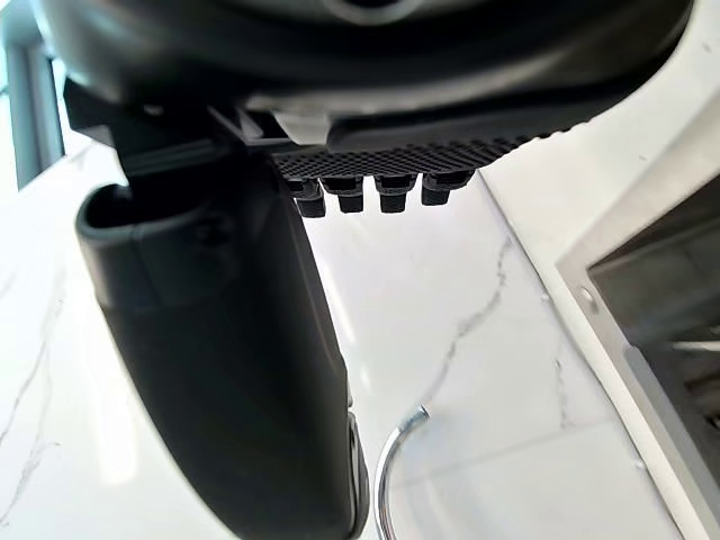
Comparing the point at (439, 198) with the point at (677, 279), the nearer to the camera is the point at (439, 198).
Comparing the point at (657, 84) with the point at (255, 294), the nearer to the camera is the point at (255, 294).
Comparing the point at (98, 259) with the point at (698, 155), the nearer to the camera is the point at (98, 259).
